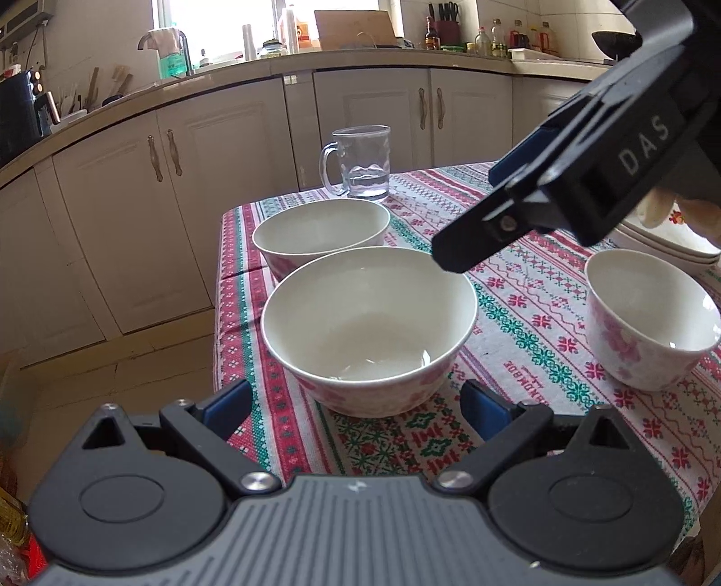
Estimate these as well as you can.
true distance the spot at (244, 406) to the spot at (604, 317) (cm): 18
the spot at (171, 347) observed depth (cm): 109
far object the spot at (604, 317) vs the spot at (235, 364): spot at (235, 364)
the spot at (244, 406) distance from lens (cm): 13
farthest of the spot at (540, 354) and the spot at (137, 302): spot at (137, 302)
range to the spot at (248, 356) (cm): 22
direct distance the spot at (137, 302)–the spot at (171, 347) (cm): 22
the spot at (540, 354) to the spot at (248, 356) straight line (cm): 20
